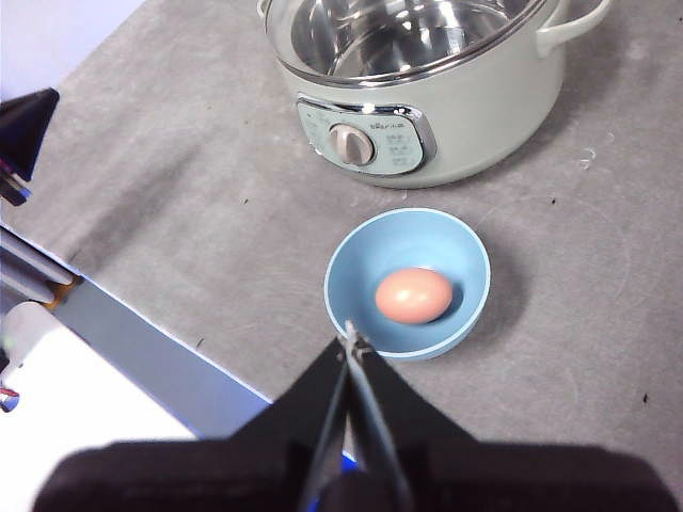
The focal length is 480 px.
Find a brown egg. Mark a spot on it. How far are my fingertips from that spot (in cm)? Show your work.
Where the fingertips would meet: pixel (349, 347), depth ~ 13.4 cm
Brown egg: pixel (412, 296), depth ~ 34.8 cm
Ahead = object depth - fingertip depth = 34.8 - 13.4 = 21.4 cm
Right of the fingertips ~ 4.5 cm
Down from the fingertips ~ 0.4 cm
Straight-line distance = sqrt(ahead**2 + right**2 + down**2) = sqrt(21.4**2 + 4.5**2 + 0.4**2) = 21.9 cm
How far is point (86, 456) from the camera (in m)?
0.055
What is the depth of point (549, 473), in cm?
5.4
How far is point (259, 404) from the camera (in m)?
0.393
